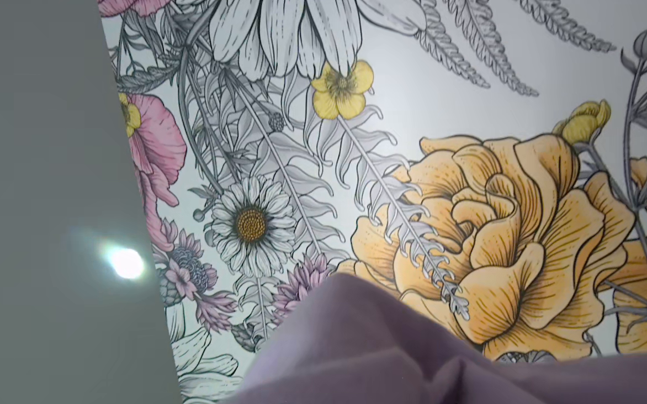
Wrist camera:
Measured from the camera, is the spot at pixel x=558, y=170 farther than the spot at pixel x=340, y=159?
No
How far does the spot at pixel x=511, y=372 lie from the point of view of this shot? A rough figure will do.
0.11 meters
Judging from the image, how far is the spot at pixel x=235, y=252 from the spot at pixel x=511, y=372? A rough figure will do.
0.42 meters
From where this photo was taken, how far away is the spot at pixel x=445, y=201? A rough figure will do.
0.37 meters
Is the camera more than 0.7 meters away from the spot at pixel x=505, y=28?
No
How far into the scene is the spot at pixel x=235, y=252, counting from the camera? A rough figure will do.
0.49 meters
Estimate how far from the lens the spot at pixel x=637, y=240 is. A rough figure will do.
0.30 meters
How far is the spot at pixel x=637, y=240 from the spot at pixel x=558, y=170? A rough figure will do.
0.10 meters
